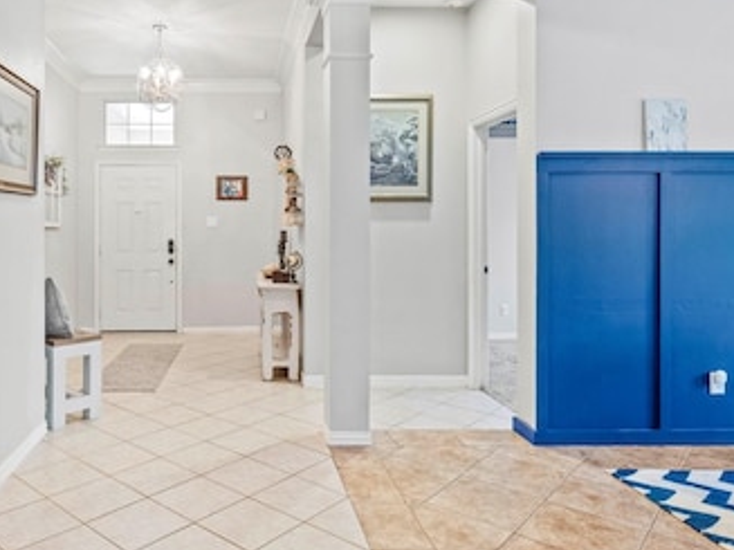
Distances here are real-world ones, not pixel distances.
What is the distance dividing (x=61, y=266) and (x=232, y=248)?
6.05 feet

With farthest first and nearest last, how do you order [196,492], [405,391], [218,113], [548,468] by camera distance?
[218,113] > [405,391] > [548,468] > [196,492]

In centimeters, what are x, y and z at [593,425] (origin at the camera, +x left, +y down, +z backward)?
(-113, 78, -344)

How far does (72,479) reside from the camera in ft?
7.96

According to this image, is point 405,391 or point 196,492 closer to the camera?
point 196,492

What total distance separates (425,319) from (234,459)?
76.6 inches

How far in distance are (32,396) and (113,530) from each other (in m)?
1.06

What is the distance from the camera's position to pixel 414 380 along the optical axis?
14.3 ft

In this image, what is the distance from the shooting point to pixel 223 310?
6315 millimetres

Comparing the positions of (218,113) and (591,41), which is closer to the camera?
(591,41)

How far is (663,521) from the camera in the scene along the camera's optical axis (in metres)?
2.62

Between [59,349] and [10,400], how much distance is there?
595 mm

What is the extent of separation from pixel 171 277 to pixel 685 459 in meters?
4.72

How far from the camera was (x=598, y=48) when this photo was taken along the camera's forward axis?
334 centimetres

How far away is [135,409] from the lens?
3442 millimetres

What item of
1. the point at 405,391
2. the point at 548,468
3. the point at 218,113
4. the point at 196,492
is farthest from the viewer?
the point at 218,113

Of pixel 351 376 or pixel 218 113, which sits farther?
pixel 218 113

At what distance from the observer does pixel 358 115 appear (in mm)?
3030

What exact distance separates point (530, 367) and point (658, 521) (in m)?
0.97

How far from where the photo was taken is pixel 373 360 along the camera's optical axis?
433 centimetres

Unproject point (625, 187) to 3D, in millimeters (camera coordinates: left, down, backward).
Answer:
(-1296, -478, -3392)

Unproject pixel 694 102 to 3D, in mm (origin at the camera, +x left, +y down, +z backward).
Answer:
(-1667, -936, -3466)

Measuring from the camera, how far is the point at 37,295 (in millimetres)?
2780
